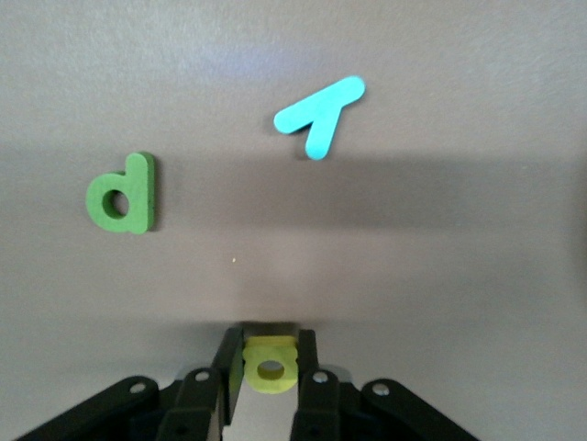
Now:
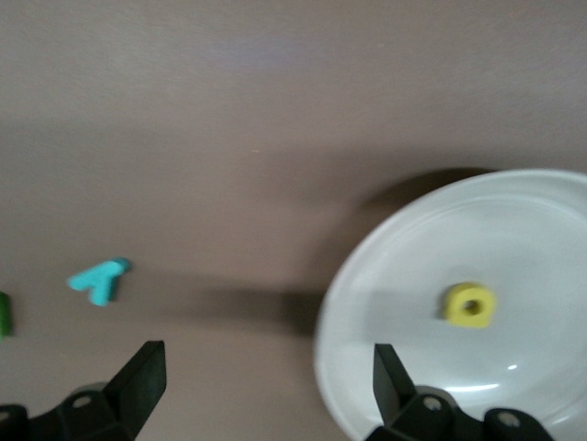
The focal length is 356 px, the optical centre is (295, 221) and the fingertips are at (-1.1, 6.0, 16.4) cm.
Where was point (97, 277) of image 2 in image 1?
[323, 108]
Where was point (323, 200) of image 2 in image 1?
out of view
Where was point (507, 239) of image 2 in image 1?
out of view
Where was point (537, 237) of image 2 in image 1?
out of view
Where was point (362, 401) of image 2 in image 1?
out of view
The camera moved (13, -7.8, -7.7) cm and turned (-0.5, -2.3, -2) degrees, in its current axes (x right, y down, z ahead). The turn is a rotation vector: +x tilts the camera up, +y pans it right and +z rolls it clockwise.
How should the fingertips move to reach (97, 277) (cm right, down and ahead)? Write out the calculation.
In image 1: (323, 108)
Lens distortion: small
With the camera's turn undone = (323, 108) rotated by (0.5, 2.3, 2) degrees = (342, 105)
Disparity in x = 342 - 97 = 245 px
Pixels from centre = 342 - 295 = 47 px
Depth = (focal length × move right - pixels from centre × move ahead) / disparity = (356 × 13 - 47 × (-7.7)) / 245 = (4628 - (-361.9)) / 245 = 4989.9 / 245 = 20.4 cm
Right of the camera ≈ -11.5 cm
Down from the camera ≈ 3.2 cm
From the fingertips = (right, down, depth) - fingertips = (-11.5, 3.2, 20.4) - (-1.1, 6.0, 16.4) = (-10.4, -2.8, 4.0) cm
Between the fingers? no
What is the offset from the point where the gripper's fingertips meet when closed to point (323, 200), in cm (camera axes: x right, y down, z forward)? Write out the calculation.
In image 1: out of view, so can't triangulate
Depth ≈ 19.7 cm
Right of the camera = (x - centre x) × depth / focal length = (323 - 295) × 19.7 / 356 = 1.5 cm
Down from the camera = (y - centre y) × depth / focal length = (200 - 221) × 19.7 / 356 = -1.2 cm
From the fingertips = (right, down, depth) - fingertips = (1.5, -1.2, 19.7) - (-1.1, 6.0, 16.4) = (2.6, -7.2, 3.3) cm
Between the fingers? no
